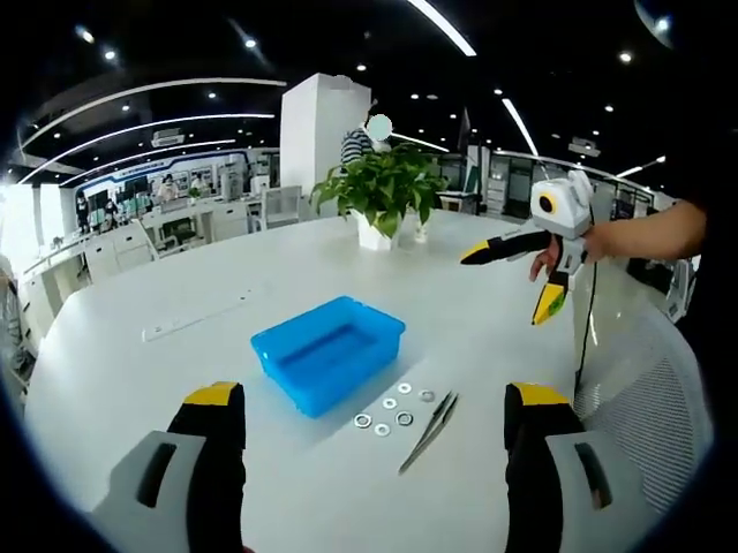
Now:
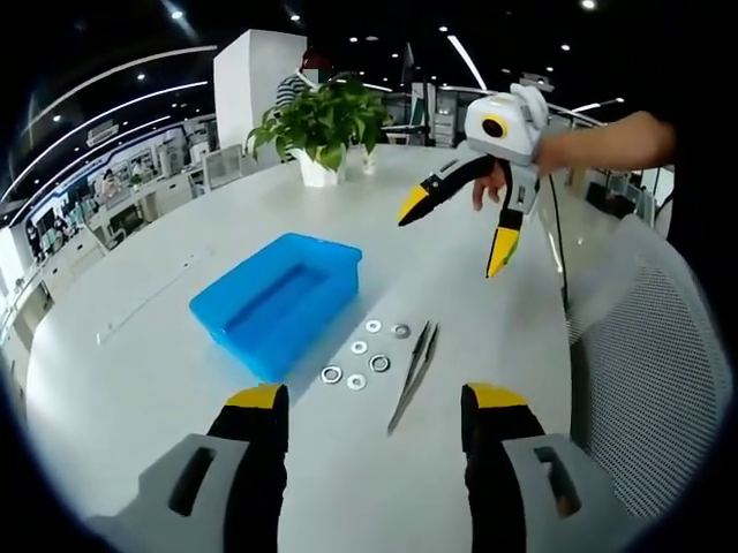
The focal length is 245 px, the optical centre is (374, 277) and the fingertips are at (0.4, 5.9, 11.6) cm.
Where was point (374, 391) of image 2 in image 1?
[395, 439]
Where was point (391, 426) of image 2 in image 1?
[403, 468]
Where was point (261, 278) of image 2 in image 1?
[315, 330]
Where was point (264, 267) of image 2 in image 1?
[319, 322]
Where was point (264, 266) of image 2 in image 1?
[319, 321]
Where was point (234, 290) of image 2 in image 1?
[291, 336]
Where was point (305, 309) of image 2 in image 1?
[350, 364]
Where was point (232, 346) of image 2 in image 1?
[282, 381]
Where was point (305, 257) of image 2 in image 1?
[355, 320]
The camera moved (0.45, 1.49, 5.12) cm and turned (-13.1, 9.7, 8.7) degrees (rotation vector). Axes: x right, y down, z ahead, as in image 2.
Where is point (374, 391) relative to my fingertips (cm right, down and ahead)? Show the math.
Match in image 1: (395, 439)
Lens distortion: too large to triangulate
Estimated depth ≈ 18.8 cm
Right of the camera ≈ 0.0 cm
Down from the camera ≈ 9.5 cm
Offset = (right, down, depth) - fingertips = (0.0, 9.5, 18.8) - (0.4, 5.9, 11.6) = (-0.4, 3.6, 7.2) cm
If I closed now, would that point be between the fingertips? no
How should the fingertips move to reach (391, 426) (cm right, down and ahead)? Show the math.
Match in image 1: (403, 468)
Lens distortion: too large to triangulate
Estimated depth ≈ 16.2 cm
Right of the camera ≈ 1.3 cm
Down from the camera ≈ 11.4 cm
Offset = (right, down, depth) - fingertips = (1.3, 11.4, 16.2) - (0.4, 5.9, 11.6) = (0.9, 5.5, 4.6) cm
If I closed now, would that point be between the fingertips? no
